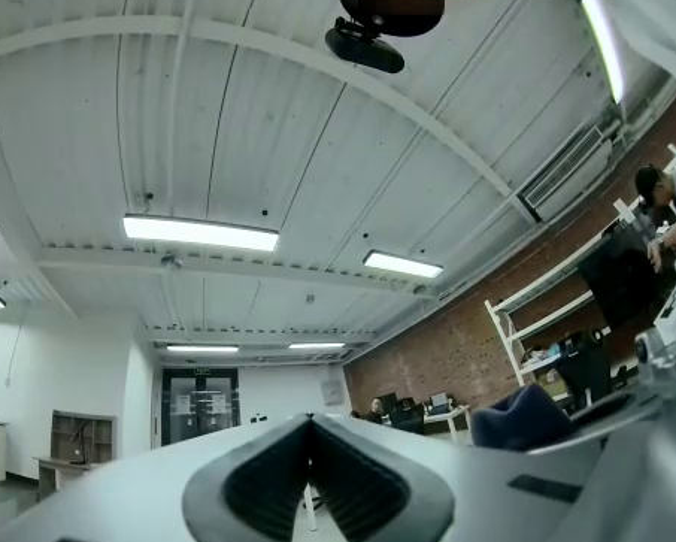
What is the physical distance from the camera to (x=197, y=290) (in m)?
2.674

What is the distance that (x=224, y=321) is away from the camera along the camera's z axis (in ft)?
11.514

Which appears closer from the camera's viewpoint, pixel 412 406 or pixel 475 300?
pixel 412 406

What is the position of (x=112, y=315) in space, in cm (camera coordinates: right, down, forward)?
(-324.9, 54.7, 226.3)

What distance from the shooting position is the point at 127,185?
1358 millimetres

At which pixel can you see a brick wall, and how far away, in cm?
(454, 354), 371.4 cm

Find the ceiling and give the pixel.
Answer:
(202, 100)

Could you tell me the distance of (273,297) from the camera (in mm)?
3284

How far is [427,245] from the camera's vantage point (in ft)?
10.218

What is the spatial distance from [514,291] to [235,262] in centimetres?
396.1

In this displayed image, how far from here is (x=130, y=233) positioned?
1.272 m

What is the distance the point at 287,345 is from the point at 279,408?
1.408 meters

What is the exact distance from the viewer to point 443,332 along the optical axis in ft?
13.092

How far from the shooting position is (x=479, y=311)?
3.502 metres

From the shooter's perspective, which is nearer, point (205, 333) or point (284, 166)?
point (284, 166)

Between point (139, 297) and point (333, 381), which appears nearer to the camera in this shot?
point (139, 297)

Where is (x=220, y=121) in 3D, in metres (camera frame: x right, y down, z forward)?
(-0.781, -1.083, 1.331)

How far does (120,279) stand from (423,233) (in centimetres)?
391.4

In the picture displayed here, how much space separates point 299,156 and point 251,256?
1239 mm
